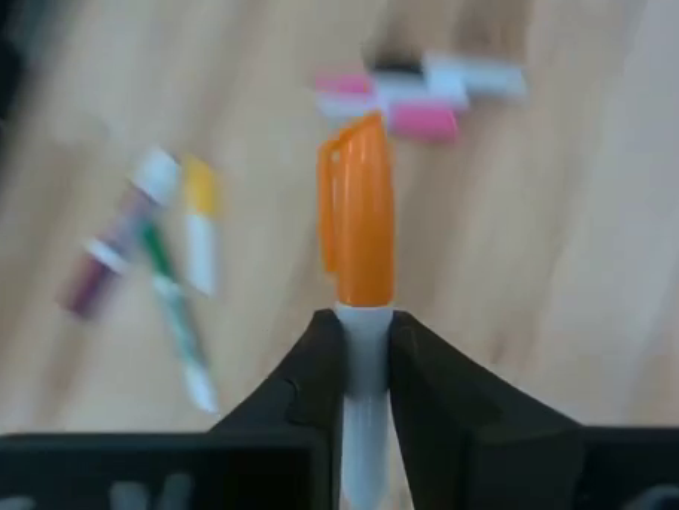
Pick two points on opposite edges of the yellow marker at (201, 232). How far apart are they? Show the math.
Actual size ≈ 8.7 cm
Edges: (201, 160), (201, 291)
Size in pixels = 291 - 160 = 131 px
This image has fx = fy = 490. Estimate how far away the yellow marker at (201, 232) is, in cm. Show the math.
Distance from the camera = focal length × actual size / size in pixels = 490 × 8.7 / 131 = 32.5 cm
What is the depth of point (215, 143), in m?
0.32
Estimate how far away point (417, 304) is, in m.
0.25
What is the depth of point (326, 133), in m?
0.29
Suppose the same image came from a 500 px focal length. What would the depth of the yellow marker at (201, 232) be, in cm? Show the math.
Distance from the camera = focal length × actual size / size in pixels = 500 × 8.7 / 131 = 33.2 cm
